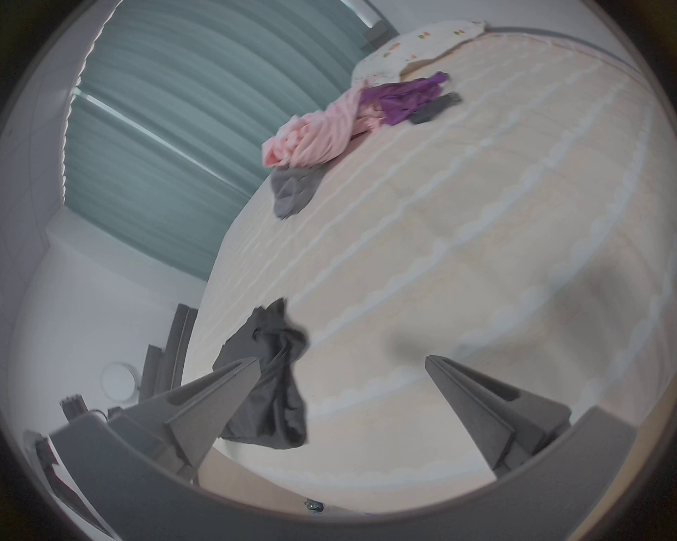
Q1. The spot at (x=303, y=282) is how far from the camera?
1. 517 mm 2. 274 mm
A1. 2. 274 mm

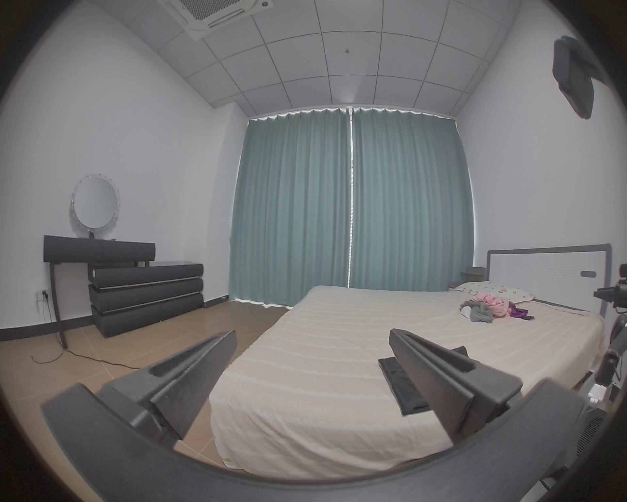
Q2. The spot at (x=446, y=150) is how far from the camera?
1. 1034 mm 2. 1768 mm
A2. 2. 1768 mm

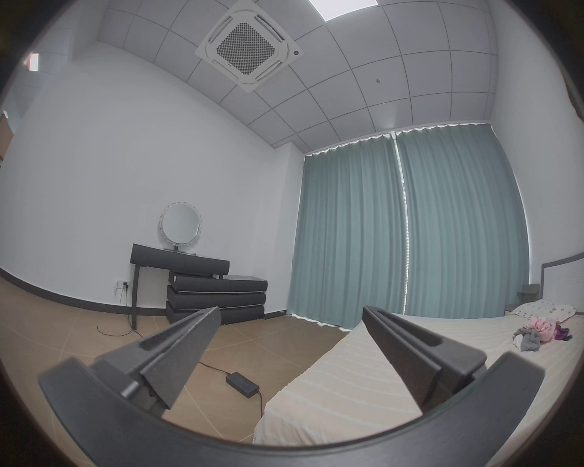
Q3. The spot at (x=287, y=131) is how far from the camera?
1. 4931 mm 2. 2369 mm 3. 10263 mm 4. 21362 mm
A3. 2. 2369 mm

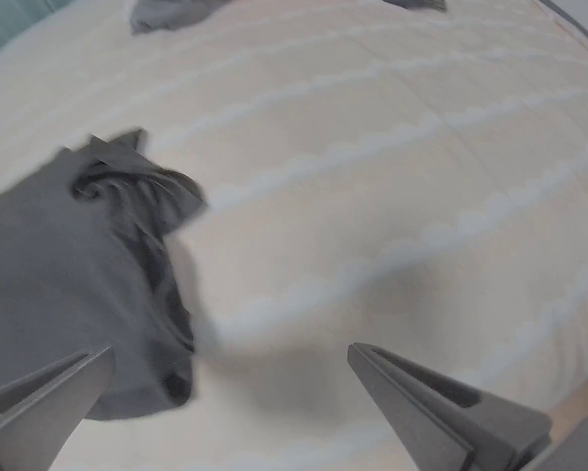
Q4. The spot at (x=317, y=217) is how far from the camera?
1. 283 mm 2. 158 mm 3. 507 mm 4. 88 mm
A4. 2. 158 mm

